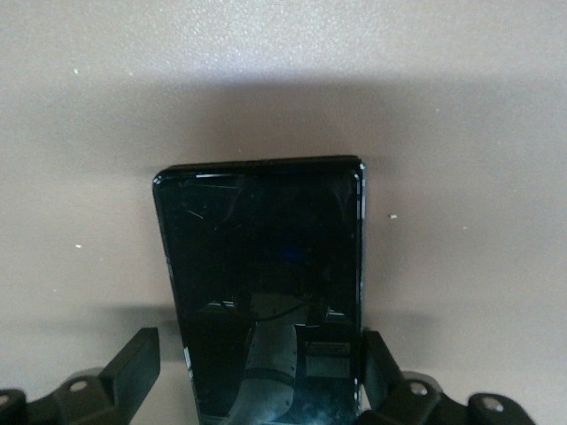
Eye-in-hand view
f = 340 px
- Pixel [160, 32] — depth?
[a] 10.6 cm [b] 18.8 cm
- a
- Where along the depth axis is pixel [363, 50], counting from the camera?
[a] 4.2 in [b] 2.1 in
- a
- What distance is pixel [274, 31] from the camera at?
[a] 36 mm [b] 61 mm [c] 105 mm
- c
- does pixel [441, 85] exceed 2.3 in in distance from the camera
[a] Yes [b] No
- a
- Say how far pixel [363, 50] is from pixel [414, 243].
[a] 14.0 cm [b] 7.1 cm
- b
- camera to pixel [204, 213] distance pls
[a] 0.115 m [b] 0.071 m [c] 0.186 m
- a
